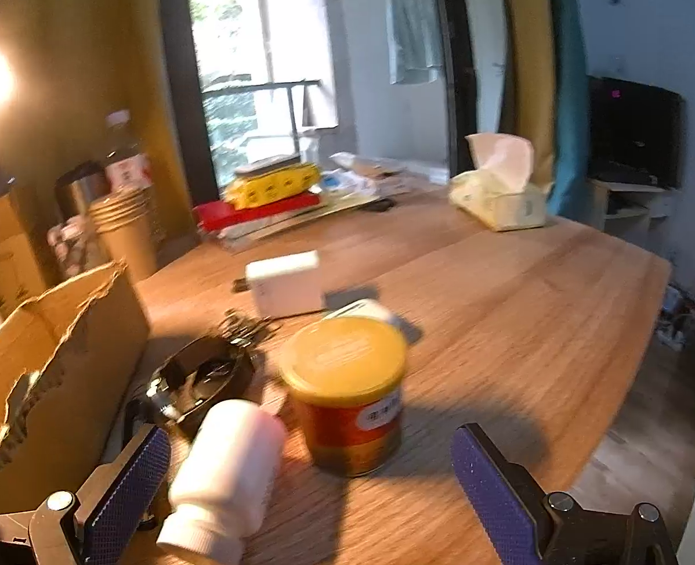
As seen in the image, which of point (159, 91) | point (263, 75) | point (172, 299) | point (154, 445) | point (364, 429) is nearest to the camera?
point (154, 445)

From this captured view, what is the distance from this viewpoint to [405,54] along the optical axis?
5.352 feet

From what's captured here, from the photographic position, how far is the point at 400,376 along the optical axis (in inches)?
5.55

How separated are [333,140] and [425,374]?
227.6 cm

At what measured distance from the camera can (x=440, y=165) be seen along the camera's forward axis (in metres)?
2.332

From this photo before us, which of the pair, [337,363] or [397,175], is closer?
[337,363]

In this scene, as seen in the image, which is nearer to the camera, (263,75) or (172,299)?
(172,299)

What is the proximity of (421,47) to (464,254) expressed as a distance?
172.0 centimetres

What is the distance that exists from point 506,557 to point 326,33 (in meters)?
2.532

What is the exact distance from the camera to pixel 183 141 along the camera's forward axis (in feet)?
1.851

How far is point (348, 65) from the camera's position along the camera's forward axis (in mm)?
2084

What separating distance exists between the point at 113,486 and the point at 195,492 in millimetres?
55

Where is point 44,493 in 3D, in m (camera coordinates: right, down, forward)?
(-0.137, 0.093, 0.096)

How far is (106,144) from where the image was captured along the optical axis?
41.4 centimetres

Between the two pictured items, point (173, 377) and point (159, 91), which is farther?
point (159, 91)

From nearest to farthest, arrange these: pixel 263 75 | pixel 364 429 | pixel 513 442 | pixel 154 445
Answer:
pixel 154 445 → pixel 364 429 → pixel 513 442 → pixel 263 75

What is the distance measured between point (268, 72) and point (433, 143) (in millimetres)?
1334

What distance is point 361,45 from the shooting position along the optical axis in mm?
2040

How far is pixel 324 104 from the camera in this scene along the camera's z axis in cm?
220.8

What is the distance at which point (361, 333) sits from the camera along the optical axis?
0.162 metres

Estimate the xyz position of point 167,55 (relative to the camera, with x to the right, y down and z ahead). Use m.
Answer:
(-0.301, -0.419, 0.486)

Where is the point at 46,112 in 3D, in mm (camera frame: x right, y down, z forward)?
(-412, -263, 330)

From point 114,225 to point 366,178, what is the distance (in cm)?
38.9
